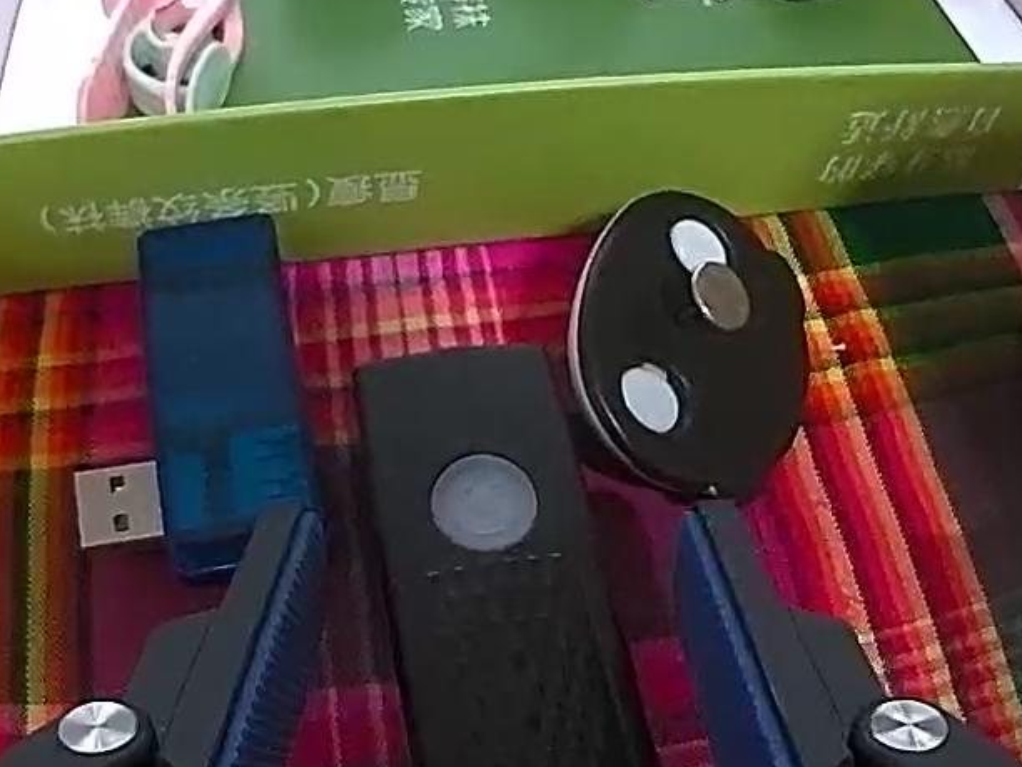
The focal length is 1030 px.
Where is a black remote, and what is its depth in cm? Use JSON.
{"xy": [508, 647], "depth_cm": 11.1}
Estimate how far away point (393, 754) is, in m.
0.121
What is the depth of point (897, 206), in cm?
18.5
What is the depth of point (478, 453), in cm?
12.6
